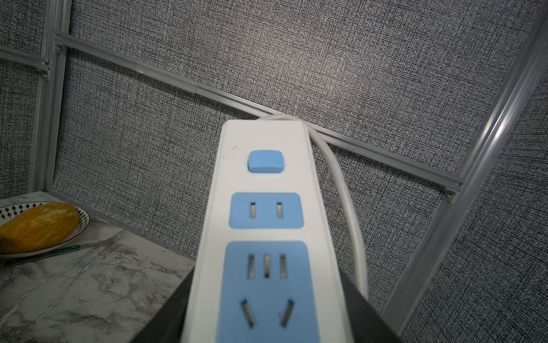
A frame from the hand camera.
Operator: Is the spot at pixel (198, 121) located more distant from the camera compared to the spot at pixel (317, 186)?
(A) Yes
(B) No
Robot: (A) Yes
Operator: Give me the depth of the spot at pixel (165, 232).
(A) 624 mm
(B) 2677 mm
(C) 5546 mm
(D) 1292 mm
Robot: (A) 624 mm
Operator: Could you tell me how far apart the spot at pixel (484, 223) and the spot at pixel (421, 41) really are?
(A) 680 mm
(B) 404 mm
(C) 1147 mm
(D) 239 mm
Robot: (B) 404 mm
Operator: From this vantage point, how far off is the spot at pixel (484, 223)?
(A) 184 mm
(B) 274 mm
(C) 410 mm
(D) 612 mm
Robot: (C) 410 mm
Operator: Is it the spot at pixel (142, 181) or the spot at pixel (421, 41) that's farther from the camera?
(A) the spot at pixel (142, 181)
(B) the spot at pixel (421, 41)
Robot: (A) the spot at pixel (142, 181)
